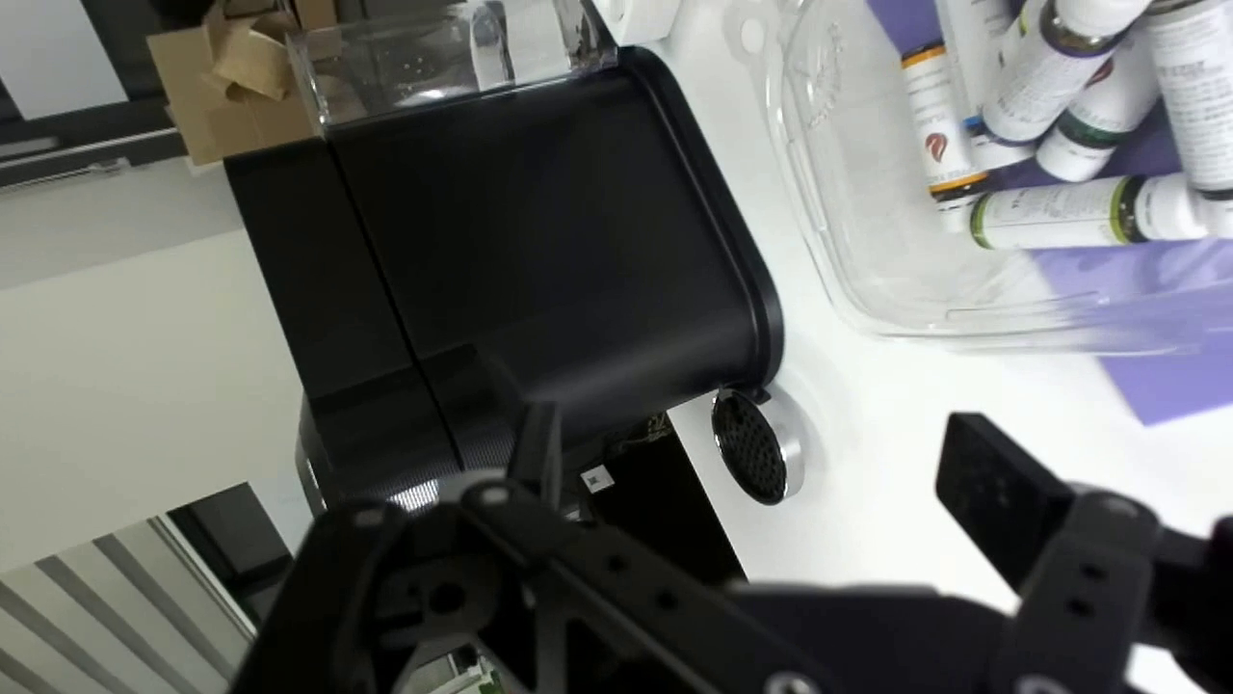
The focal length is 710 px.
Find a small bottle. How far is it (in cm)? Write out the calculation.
Location: (1111, 109)
Endpoints: (1086, 91), (1134, 130)
Size in pixels = sqrt((1134 - 1086)^2 + (130 - 91)^2) = 62 px
True size ≈ 2.0 cm
Distance from the camera = focal length * true size / size in pixels = 710 * 2.0 / 62 = 22.9 cm
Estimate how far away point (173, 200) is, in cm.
156.8
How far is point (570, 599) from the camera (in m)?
0.089
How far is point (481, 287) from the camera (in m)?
0.441
